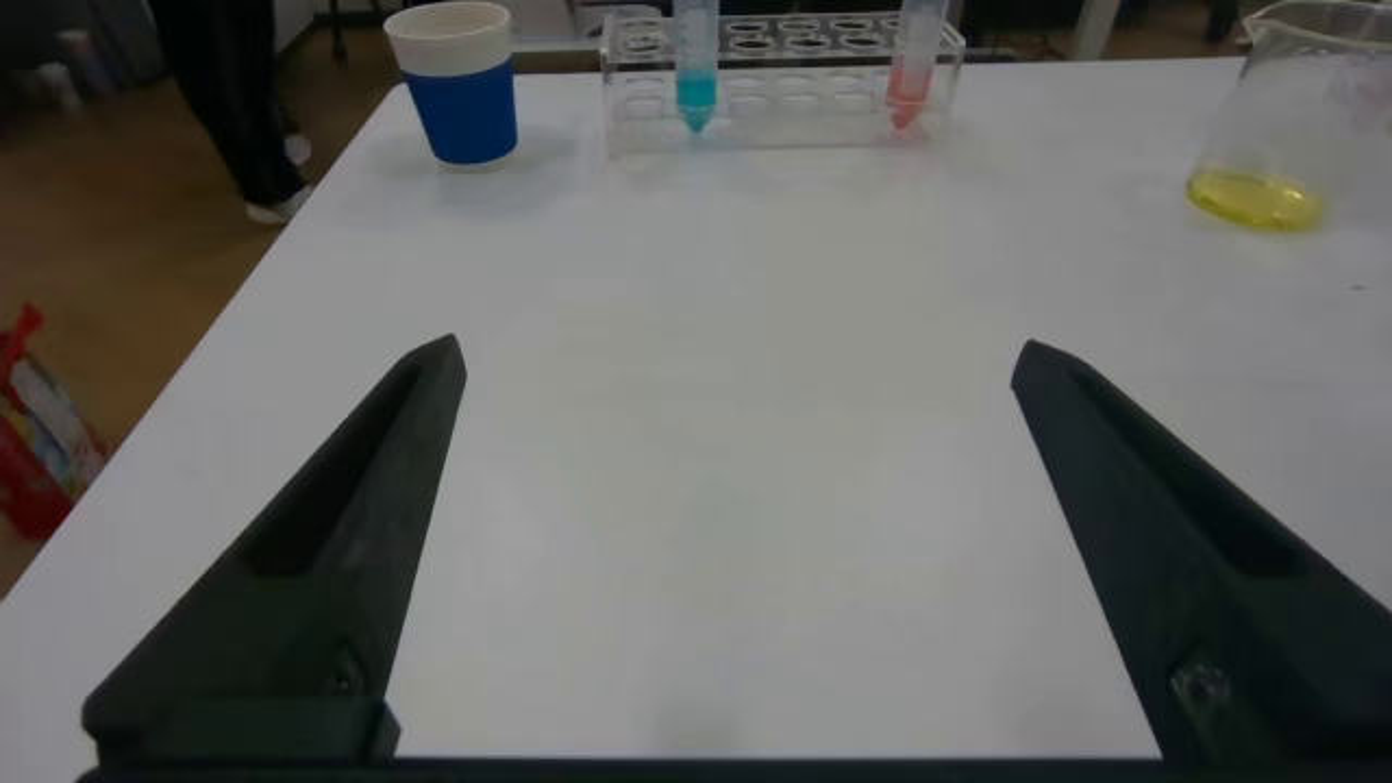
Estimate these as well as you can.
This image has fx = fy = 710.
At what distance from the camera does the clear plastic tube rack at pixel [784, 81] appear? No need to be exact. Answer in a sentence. From the lens, the clear plastic tube rack at pixel [784, 81] is about 54cm away.
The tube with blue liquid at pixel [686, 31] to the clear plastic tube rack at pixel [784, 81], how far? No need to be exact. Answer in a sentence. Measured point to point, the tube with blue liquid at pixel [686, 31] and the clear plastic tube rack at pixel [784, 81] are 12cm apart.
